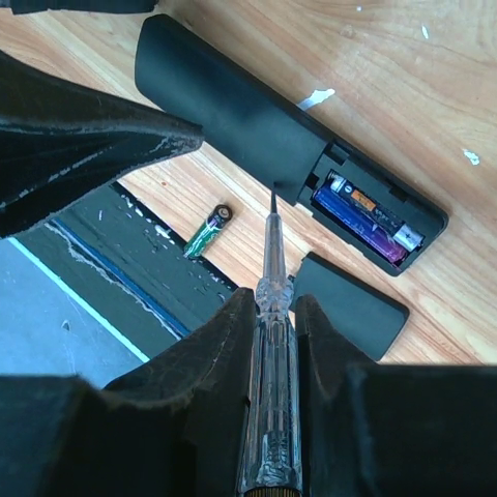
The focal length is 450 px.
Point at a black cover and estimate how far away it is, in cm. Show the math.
Location: (369, 316)
Endpoints: (295, 277), (396, 337)
Size in the image = √((396 − 295)² + (337 − 277)²) = 117 px
Real size ≈ 5.6 cm
Distance from the camera = focal length × real size / size in the image = 450 × 5.6 / 117 = 21.5 cm
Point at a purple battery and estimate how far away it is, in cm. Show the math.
Location: (372, 233)
Endpoints: (317, 189), (403, 259)
Size in the image = √((403 − 317)² + (259 − 189)²) = 111 px
Real size ≈ 4.5 cm
Distance from the camera = focal length × real size / size in the image = 450 × 4.5 / 111 = 18.2 cm
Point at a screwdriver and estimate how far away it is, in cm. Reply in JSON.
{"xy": [270, 471], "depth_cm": 8.2}
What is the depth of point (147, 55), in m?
0.191
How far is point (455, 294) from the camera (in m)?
0.191
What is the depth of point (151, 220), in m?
0.264
